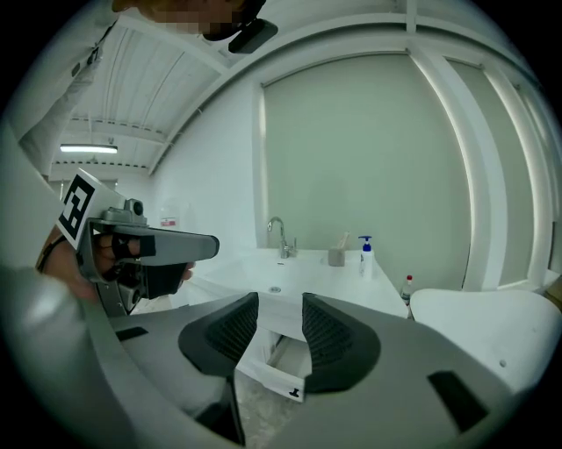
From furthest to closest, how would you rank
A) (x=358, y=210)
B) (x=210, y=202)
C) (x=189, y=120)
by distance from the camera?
(x=189, y=120), (x=210, y=202), (x=358, y=210)

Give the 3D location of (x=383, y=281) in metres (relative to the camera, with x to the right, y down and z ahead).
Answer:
(0.353, 0.198, 0.378)

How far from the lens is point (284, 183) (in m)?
1.060

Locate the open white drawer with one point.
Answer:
(284, 359)

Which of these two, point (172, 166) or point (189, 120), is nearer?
point (189, 120)

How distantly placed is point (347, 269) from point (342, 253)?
0.083m

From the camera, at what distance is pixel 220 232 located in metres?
1.224

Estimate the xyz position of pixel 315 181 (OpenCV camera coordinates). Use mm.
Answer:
(246, -326, 943)

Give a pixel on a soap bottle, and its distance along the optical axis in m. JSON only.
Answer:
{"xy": [365, 254], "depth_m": 0.427}

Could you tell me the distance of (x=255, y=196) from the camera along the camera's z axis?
1.012m

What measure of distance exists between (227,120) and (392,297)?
184.2 cm

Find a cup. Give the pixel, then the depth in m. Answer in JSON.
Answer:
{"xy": [336, 256], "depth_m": 0.632}

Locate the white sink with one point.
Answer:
(295, 272)

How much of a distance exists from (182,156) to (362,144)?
2.498m

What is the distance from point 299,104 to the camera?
958 mm

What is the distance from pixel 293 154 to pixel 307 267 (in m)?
0.874

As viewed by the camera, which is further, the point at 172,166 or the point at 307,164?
the point at 172,166

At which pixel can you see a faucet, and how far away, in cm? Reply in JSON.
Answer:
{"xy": [285, 251], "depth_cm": 81.3}

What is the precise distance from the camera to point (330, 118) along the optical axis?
0.848 metres

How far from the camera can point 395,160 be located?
67.1cm

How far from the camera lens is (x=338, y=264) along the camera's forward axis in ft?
2.057

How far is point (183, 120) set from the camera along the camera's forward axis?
1.491 metres
